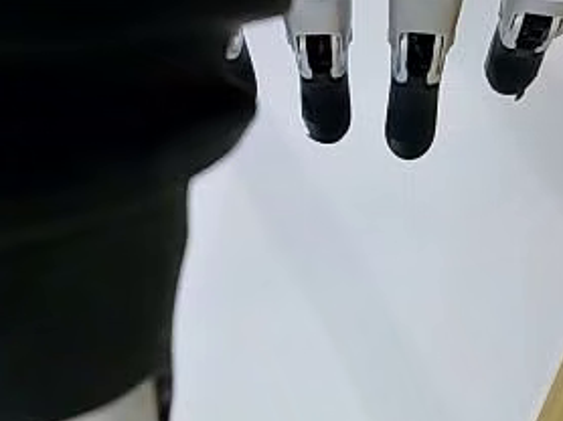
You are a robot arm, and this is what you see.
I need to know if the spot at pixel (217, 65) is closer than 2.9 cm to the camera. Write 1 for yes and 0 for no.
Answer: 0
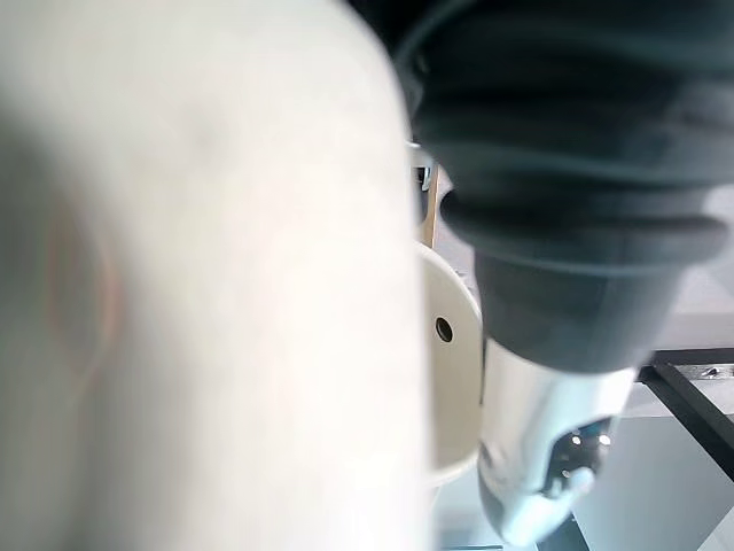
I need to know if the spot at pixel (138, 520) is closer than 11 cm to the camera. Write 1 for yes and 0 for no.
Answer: 1
